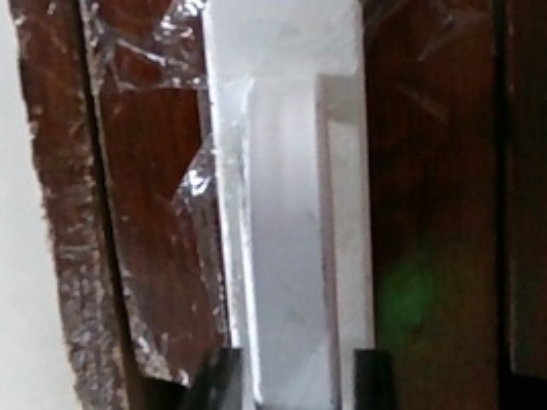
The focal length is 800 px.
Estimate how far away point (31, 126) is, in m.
0.159
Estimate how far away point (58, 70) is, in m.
0.156
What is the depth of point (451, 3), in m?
0.156
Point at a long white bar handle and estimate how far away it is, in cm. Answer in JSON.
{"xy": [287, 210], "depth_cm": 13.5}
